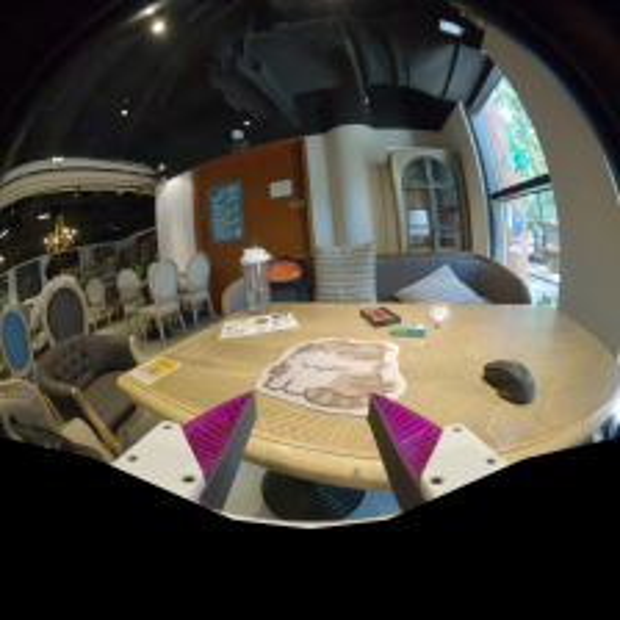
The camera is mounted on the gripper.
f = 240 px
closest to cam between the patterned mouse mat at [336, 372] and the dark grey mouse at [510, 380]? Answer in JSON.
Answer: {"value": "dark grey mouse"}
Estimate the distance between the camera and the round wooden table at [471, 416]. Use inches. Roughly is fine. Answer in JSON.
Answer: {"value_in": 9}
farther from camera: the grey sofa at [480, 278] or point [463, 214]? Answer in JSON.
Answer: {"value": "point [463, 214]"}
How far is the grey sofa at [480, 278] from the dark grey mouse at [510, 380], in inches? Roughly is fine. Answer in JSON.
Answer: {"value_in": 59}
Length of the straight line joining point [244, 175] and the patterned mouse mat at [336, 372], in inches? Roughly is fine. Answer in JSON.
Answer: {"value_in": 135}
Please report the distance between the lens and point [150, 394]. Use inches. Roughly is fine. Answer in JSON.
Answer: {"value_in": 14}
